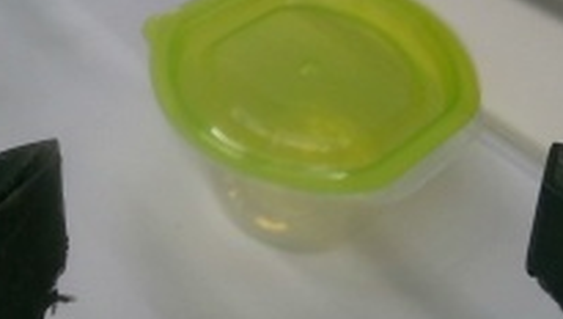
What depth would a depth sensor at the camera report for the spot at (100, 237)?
0.223 m

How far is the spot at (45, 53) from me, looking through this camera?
0.288 m

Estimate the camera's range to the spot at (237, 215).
0.233 m

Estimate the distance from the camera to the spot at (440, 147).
0.182 m

